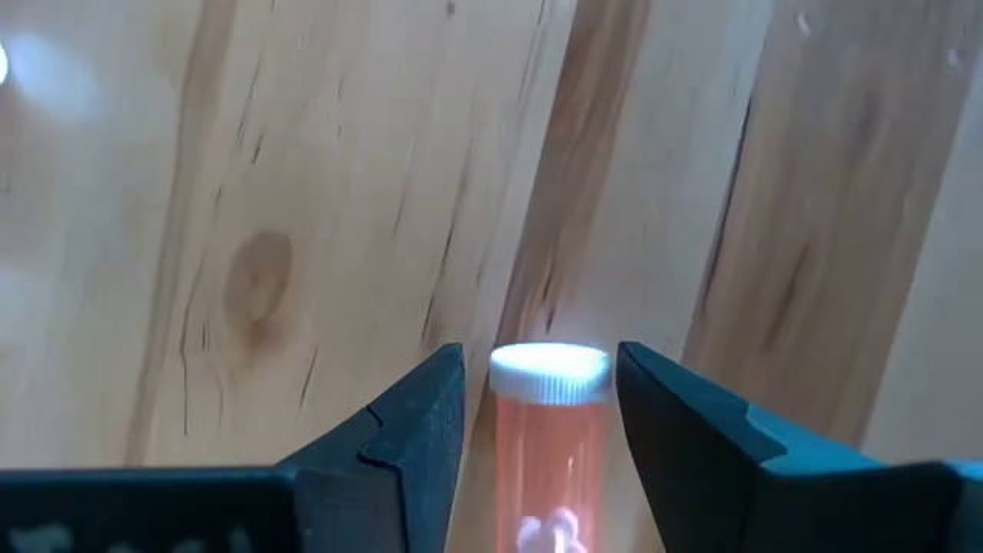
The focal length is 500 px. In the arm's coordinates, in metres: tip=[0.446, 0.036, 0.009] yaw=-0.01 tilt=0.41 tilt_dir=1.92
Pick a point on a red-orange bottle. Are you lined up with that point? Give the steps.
Red-orange bottle: pixel (547, 377)
Where the gripper would land: (550, 361)
Gap right in the picture ≈ -0.001 m
Gap up in the picture ≈ -0.003 m
Picture right, in the arm's axes = (cos(yaw), sin(yaw)) = (cos(-0.01), sin(-0.01)) = (1.000, -0.010)
Picture up, in the arm's axes = (-sin(yaw), cos(yaw)) = (0.010, 1.000)
Move = gap right × picture right + gap up × picture up = -0.001 × (1.000, -0.010) + (-0.003) × (0.010, 1.000) = (-0.001, -0.003) m
New position = tip + move = (0.446, 0.036) + (-0.001, -0.003) = (0.445, 0.033) m
Length of the move = √((-0.001)² + (-0.003)²) = 0.003 m
Lined up (within 0.02 m)? 0.003 < 0.02, so yes
